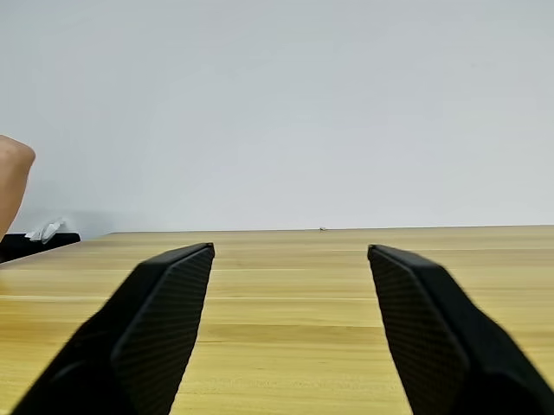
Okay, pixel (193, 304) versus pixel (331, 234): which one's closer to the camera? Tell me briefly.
Looks like pixel (193, 304).
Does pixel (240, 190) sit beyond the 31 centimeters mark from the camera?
yes
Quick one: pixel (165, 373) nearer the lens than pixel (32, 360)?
yes
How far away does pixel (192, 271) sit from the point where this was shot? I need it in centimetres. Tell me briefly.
8.2 centimeters from the camera.
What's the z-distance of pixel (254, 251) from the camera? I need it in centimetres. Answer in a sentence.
It's 54.6 centimeters away.
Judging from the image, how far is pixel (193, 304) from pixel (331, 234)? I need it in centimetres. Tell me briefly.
Looks like 60.6 centimeters.
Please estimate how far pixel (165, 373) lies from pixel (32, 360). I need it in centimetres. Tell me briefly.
Just about 29.3 centimeters.
